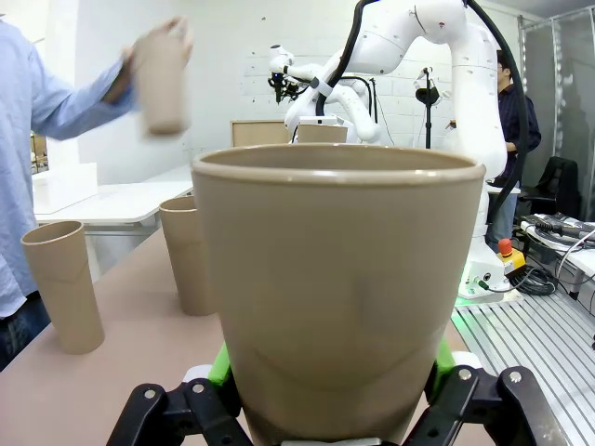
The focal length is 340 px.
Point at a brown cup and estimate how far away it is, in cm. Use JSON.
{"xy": [178, 213], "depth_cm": 40.5}
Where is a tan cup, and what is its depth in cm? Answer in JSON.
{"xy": [337, 242], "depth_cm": 6.5}
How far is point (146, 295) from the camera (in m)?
0.51
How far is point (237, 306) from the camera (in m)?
0.08
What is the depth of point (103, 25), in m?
1.59
